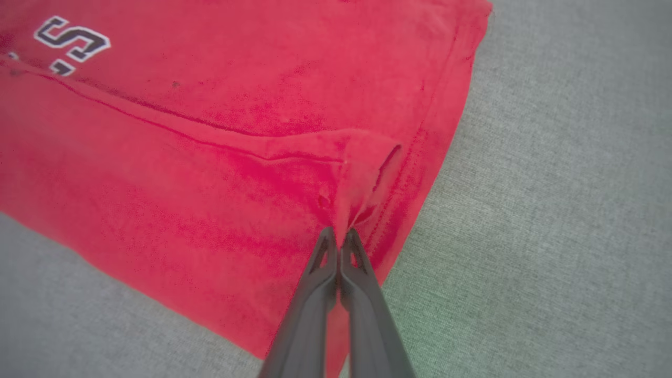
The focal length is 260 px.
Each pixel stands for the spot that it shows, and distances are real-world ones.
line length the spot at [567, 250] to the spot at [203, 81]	8.6 in
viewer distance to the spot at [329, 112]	5.6 in
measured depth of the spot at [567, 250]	5.1 in
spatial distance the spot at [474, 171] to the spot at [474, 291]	2.4 in
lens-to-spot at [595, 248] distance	5.1 in
